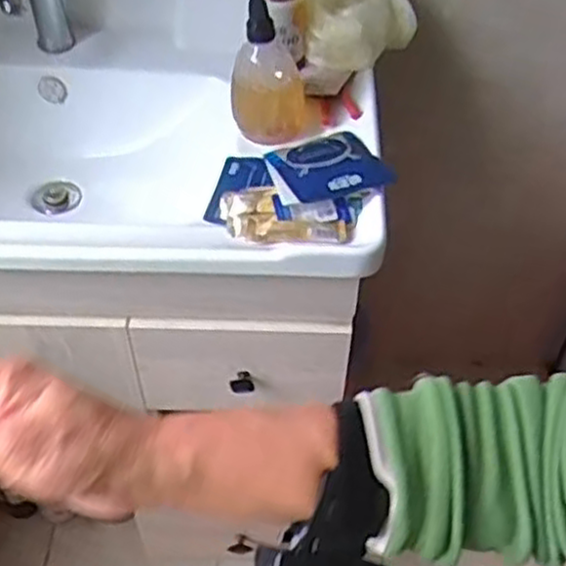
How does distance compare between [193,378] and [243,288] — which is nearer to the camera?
[243,288]

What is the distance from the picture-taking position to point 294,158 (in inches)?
33.54

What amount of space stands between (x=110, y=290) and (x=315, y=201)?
0.801ft

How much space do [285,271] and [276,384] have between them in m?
0.23

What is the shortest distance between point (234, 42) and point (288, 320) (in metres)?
0.40

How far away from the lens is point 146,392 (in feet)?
3.19

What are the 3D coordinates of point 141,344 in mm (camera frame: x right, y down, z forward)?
(-169, 75, 912)

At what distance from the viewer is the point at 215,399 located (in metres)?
0.99

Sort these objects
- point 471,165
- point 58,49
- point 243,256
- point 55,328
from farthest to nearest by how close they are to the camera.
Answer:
point 471,165 → point 58,49 → point 55,328 → point 243,256

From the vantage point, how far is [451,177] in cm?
133.7

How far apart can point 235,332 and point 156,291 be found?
113 mm

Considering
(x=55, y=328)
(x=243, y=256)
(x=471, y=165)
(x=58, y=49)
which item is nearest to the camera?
(x=243, y=256)

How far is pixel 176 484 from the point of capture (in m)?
0.35

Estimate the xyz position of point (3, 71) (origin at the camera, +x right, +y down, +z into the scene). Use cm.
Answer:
(-35.2, -26.5, 100.9)

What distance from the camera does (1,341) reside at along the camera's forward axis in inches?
35.69

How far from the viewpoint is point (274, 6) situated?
913 mm

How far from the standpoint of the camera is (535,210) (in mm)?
1424

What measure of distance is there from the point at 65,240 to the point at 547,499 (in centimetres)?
58.3

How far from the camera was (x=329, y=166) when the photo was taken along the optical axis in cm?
81.9

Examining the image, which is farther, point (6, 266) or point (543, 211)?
point (543, 211)

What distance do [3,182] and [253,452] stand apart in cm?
81.4

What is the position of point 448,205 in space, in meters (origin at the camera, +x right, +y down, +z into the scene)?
(0.310, -0.144, 1.407)

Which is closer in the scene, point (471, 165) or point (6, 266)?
point (6, 266)
